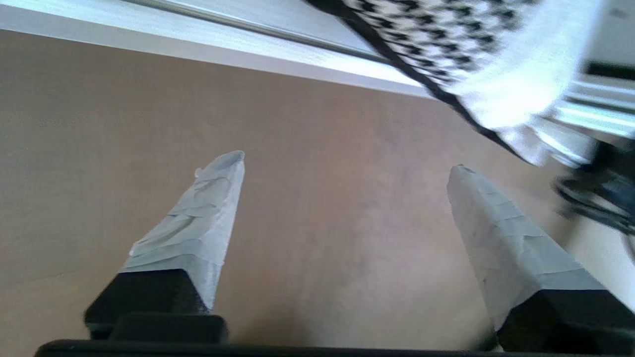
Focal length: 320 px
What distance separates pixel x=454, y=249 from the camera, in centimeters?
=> 100.4 cm
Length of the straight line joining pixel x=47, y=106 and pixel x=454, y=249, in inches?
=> 40.2 in
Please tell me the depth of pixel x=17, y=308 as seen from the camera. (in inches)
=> 11.7 in
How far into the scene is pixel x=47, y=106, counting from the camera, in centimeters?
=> 26.1 cm
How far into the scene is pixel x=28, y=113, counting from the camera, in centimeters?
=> 25.4 cm
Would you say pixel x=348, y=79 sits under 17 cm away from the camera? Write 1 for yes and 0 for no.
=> 0
